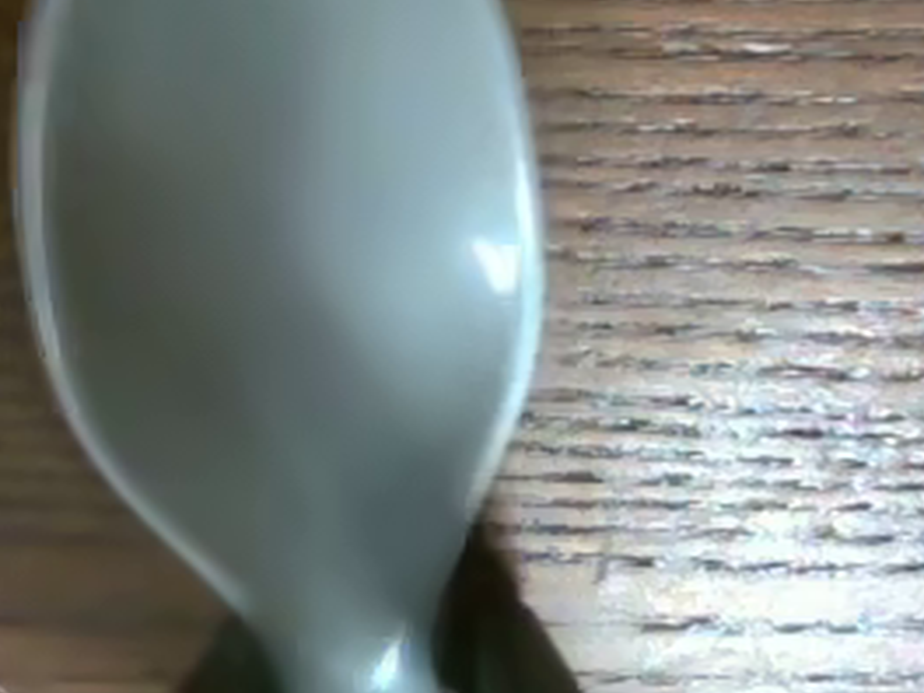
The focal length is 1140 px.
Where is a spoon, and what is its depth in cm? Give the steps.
Pixel: (278, 187)
Endpoints: (40, 339), (537, 339)
Apparent size = 537 - 40 = 497 px
Actual size ≈ 3.6 cm
Distance = focal length · actual size / apparent size = 1140 · 3.6 / 497 = 8.3 cm
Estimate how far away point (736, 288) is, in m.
0.084
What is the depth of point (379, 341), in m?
0.081
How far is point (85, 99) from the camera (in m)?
0.075
